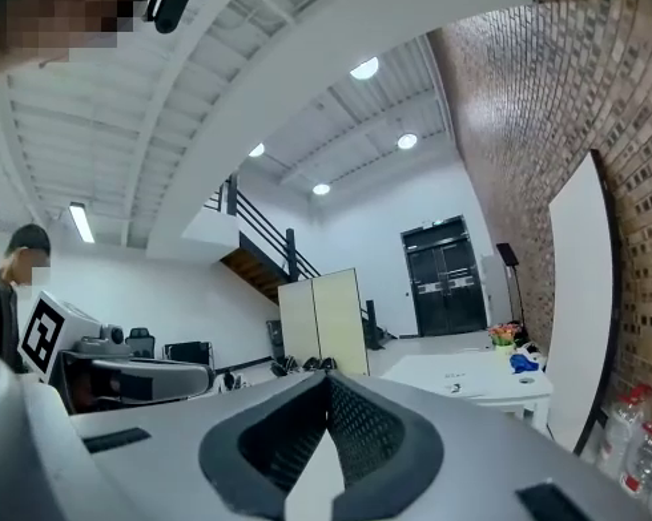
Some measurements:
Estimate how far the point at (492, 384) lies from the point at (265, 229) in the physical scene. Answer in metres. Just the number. 4.63
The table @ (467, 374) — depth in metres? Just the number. 0.77
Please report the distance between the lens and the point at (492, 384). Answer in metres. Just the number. 0.59
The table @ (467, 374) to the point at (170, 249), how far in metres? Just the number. 4.25
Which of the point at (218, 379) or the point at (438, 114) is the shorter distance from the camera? point at (218, 379)
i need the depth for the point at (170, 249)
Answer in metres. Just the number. 3.09
